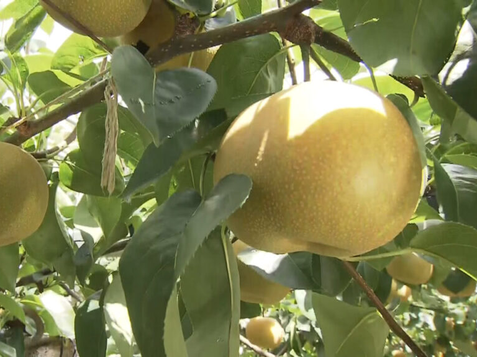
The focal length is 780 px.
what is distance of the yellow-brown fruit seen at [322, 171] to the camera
Roughly 37.7 cm.
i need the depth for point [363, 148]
Estimated at 38.1 cm.
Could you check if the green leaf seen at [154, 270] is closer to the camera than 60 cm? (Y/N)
Y
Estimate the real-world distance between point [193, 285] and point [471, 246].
About 16.3 cm.
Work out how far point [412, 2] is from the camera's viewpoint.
The camera is 41.3 cm from point [412, 2].
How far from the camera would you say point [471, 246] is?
44.7 cm, roughly.
